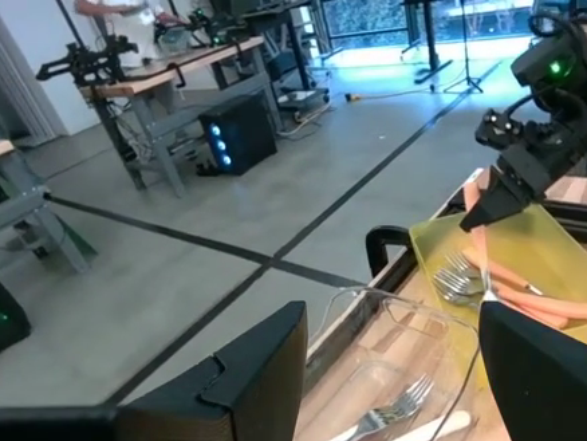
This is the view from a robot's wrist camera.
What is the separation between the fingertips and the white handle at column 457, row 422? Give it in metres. 0.368 meters
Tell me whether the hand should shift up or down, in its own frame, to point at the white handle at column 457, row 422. down
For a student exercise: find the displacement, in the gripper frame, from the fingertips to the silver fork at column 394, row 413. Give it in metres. right 0.033 meters, down 0.265 meters, forward 0.270 meters
